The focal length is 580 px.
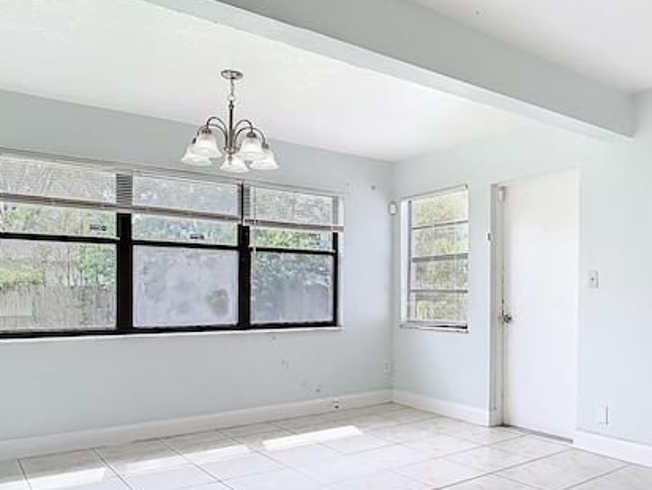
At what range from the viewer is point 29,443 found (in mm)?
4165

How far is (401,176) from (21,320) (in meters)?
3.56

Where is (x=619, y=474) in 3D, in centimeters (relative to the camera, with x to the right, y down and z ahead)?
(188, 147, 340)

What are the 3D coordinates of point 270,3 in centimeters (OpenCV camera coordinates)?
(-20, -92, 237)

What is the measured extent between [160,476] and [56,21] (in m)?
2.61

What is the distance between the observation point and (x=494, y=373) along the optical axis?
482cm

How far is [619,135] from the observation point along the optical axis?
3.75 meters

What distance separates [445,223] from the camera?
5.44 metres

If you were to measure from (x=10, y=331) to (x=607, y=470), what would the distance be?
4169 millimetres

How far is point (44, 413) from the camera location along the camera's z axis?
13.9ft

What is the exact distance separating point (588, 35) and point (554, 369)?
2.54m

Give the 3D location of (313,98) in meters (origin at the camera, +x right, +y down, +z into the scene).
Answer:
(-0.07, -1.01, 4.17)

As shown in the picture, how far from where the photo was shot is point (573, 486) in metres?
3.22

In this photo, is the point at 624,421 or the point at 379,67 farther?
the point at 624,421

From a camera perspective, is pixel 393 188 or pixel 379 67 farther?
pixel 393 188

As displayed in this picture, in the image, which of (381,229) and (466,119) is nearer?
(466,119)

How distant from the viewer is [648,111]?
12.3ft

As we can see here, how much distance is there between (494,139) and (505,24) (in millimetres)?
2074

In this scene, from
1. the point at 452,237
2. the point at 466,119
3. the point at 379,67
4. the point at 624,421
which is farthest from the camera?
the point at 452,237

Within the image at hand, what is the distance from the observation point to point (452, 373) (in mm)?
5170

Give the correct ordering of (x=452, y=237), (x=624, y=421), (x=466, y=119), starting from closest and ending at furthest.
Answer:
(x=624, y=421)
(x=466, y=119)
(x=452, y=237)

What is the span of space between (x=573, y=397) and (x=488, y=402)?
0.79m

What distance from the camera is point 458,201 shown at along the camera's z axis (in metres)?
5.32
